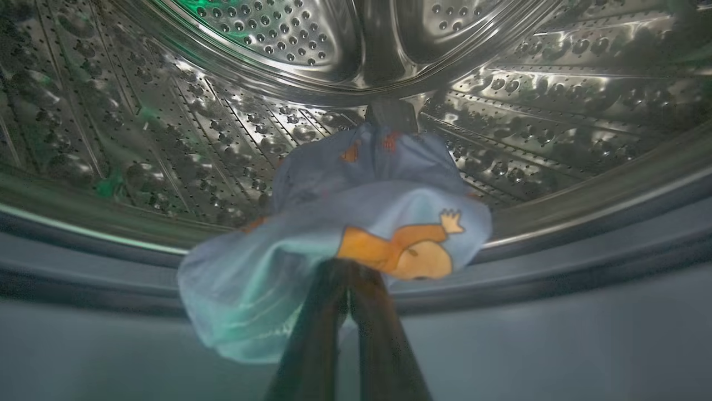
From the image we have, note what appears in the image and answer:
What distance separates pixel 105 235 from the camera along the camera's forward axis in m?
0.12

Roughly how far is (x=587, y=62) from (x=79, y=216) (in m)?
0.35

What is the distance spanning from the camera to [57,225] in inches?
4.31

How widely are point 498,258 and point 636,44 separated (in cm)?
20.2

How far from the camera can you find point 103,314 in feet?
0.35

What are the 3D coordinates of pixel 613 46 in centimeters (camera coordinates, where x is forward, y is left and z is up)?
(19.8, -19.9, 11.5)

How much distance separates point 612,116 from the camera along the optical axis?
19.3 centimetres

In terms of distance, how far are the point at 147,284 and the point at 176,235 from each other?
0.03 metres

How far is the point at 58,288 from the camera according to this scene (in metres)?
0.10

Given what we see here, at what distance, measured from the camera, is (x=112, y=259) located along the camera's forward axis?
0.12 meters

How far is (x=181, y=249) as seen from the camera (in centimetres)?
14.7

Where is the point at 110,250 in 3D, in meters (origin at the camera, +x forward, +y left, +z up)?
(0.125, 0.116, -0.026)

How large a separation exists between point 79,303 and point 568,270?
21.7 cm

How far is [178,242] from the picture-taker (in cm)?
14.8

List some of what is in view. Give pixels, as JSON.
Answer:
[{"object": "grey gasket", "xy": [583, 262]}, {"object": "clothes", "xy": [383, 189]}, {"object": "steel drum", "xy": [223, 138]}]
